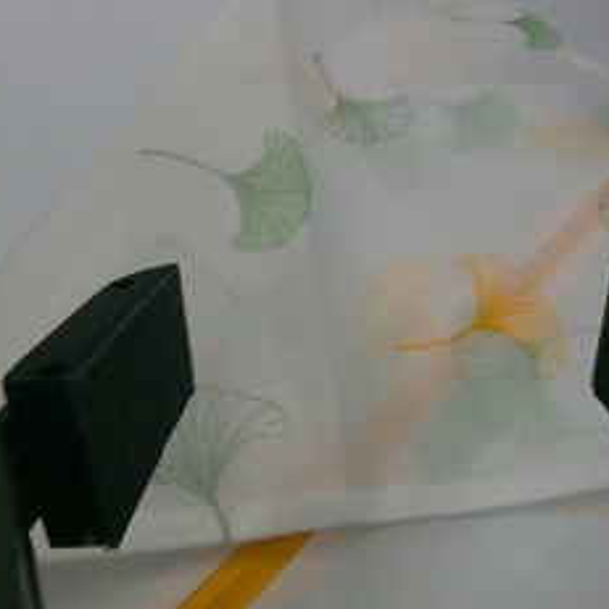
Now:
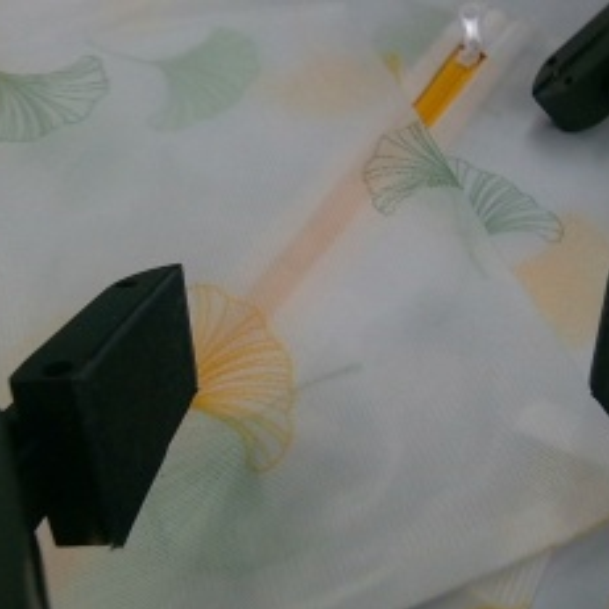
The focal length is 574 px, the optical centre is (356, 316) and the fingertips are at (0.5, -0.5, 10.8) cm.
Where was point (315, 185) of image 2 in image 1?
[563, 206]
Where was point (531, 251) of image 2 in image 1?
out of view
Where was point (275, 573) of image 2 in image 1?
[554, 445]
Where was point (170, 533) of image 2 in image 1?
[482, 405]
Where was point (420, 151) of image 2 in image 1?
out of view
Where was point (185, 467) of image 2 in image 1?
[492, 367]
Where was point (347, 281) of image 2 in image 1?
[591, 273]
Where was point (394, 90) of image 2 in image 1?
out of view
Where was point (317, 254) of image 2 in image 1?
[568, 252]
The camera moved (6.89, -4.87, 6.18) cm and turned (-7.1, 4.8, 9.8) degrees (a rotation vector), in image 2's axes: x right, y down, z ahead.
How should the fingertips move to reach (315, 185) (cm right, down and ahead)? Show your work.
In image 1: (563, 206)
Lens distortion: small
Without the rotation = (563, 206) rotated by (7.1, -4.8, -9.8) degrees = (489, 104)
Disparity in x = 489 - 315 = 174 px
Pixels from centre = 489 - 356 = 133 px
Depth = (focal length · move right - pixels from centre · move ahead) / disparity = (574 · 6.89 - 133 · 6.18) / 174 = (3954.86 - 821.94) / 174 = 3132.92 / 174 = 18.0 cm
Right of the camera = (x - centre x) · depth / focal length = (315 - 356) · 18.0 / 574 = -1.3 cm
Down from the camera = (y - centre y) · depth / focal length = (185 - 316) · 18.0 / 574 = -4.1 cm
From the fingertips = (right, down, depth) - fingertips = (-1.3, -4.1, 18.0) - (0.5, -0.5, 10.8) = (-1.8, -3.6, 7.2) cm
Between the fingers? no
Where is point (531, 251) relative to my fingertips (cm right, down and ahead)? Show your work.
In image 1: out of view, so can't triangulate
Estimated depth ≈ 17.6 cm
Right of the camera = (x - centre x) · depth / focal length = (531 - 356) · 17.6 / 574 = 5.4 cm
Down from the camera = (y - centre y) · depth / focal length = (251 - 316) · 17.6 / 574 = -2.0 cm
From the fingertips = (right, down, depth) - fingertips = (5.4, -2.0, 17.6) - (0.5, -0.5, 10.8) = (4.9, -1.5, 6.8) cm
Between the fingers? no
